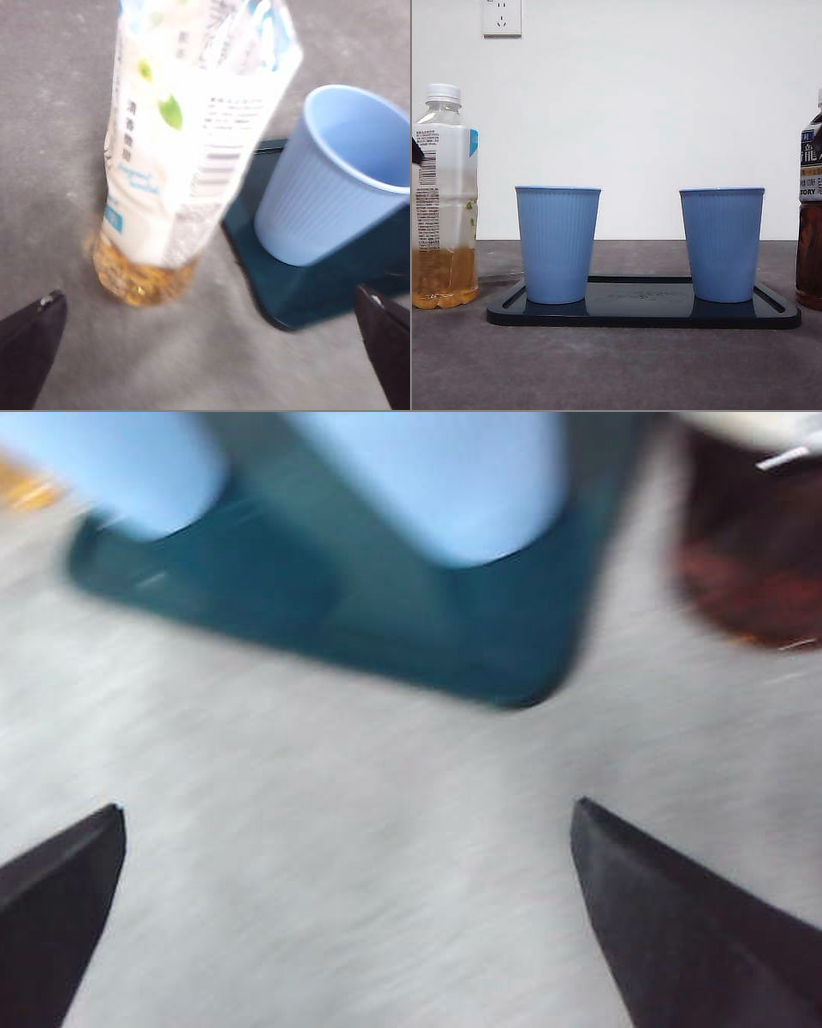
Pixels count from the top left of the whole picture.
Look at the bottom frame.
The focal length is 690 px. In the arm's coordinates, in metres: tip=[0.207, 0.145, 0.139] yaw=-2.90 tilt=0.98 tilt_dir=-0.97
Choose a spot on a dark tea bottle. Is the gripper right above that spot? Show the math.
Dark tea bottle: pixel (750, 538)
Where the gripper would land: (524, 923)
Gap right in the image ≈ 0.081 m
Gap up in the image ≈ 0.079 m
Image right, in the arm's axes = (cos(yaw), sin(yaw)) = (cos(-2.90), sin(-2.90)) = (-0.971, -0.239)
Image up, in the arm's axes = (-sin(yaw), cos(yaw)) = (0.239, -0.971)
Move = gap right × image right + gap up × image up = 0.081 × (-0.971, -0.239) + 0.079 × (0.239, -0.971) = (-0.060, -0.096) m
New position = tip + move = (0.207, 0.145) + (-0.060, -0.096) = (0.147, 0.049) m
Length of the move = √((-0.060)² + (-0.096)²) = 0.113 m
Lined up (within 0.02 m)? 0.113 ≥ 0.02, so no
